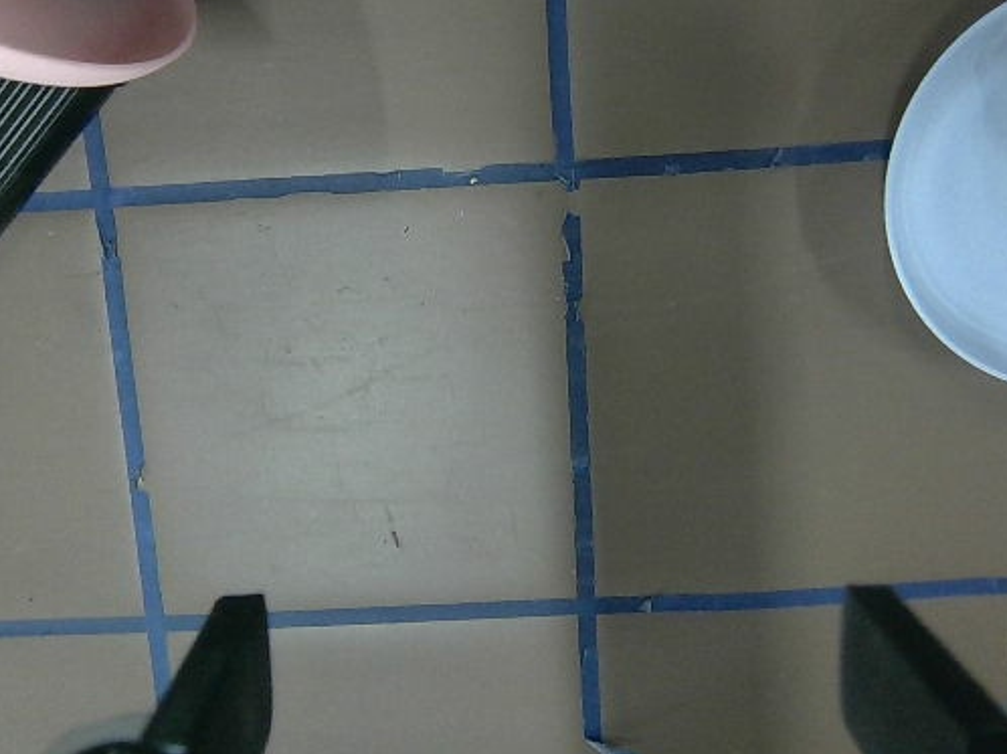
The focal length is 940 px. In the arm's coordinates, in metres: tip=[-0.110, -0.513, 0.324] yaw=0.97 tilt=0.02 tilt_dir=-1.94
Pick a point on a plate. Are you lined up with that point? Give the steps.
Plate: pixel (1001, 247)
Going straight down, the gripper lands at: (515, 310)
Gap right in the image ≈ 0.246 m
Gap up in the image ≈ 0.028 m
Image right, in the arm's axes = (cos(yaw), sin(yaw)) = (cos(0.97), sin(0.97)) = (0.565, 0.825)
Image up, in the arm's axes = (-sin(yaw), cos(yaw)) = (-0.825, 0.565)
Move = gap right × image right + gap up × image up = 0.246 × (0.565, 0.825) + 0.028 × (-0.825, 0.565) = (0.116, 0.219) m
Target = tip + move = (-0.110, -0.513) + (0.116, 0.219) = (0.006, -0.294) m
Length of the move = √(0.116² + 0.219²) = 0.248 m
Lined up (within 0.02 m)? 0.248 ≥ 0.02, so no
